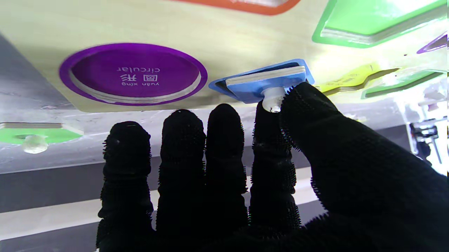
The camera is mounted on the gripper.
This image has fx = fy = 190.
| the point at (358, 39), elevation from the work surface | 0 centimeters. |
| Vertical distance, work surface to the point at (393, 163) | 4 centimeters. |
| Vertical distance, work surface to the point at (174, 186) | 4 centimeters. |
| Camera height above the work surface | 4 centimeters. |
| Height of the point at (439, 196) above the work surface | 5 centimeters. |
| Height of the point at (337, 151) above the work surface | 4 centimeters. |
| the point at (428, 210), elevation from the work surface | 5 centimeters. |
